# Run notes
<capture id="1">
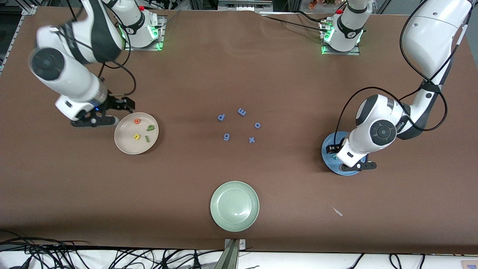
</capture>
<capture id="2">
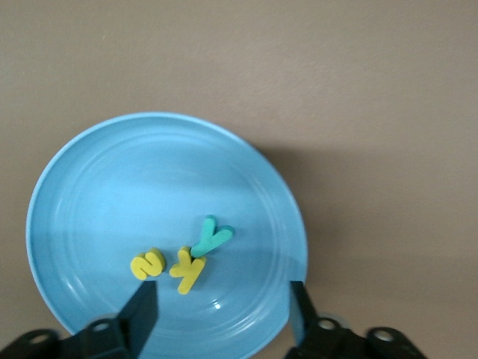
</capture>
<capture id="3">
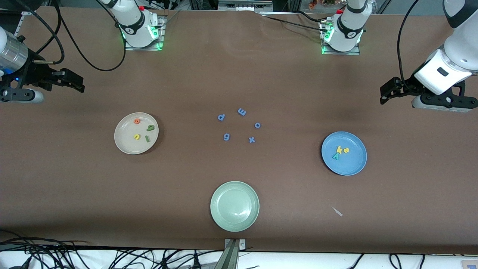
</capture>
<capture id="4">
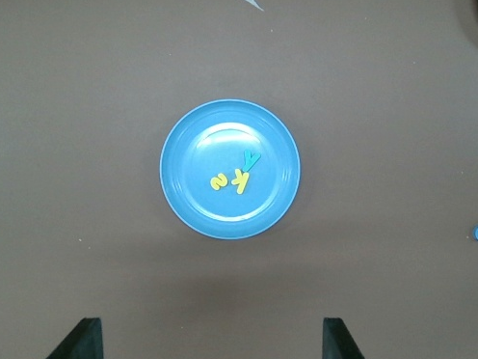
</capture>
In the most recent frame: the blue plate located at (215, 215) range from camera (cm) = 54.6
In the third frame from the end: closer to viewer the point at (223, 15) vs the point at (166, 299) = point at (223, 15)
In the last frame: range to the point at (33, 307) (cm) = 56.1
